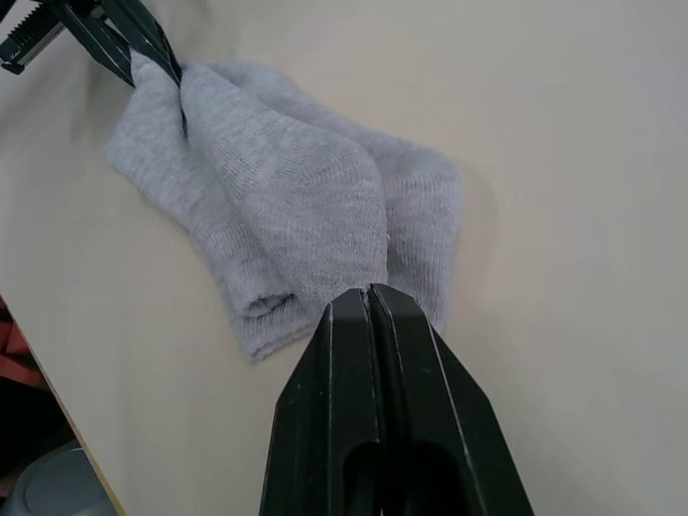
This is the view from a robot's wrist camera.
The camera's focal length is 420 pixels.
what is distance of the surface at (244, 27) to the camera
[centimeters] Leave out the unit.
22.1
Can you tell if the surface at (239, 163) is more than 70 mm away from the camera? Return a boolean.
True
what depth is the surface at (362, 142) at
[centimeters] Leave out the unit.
14.4
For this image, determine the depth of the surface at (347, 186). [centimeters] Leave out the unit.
11.8
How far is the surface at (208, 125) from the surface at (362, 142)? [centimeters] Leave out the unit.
6.1
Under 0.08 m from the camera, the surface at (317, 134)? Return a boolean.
False
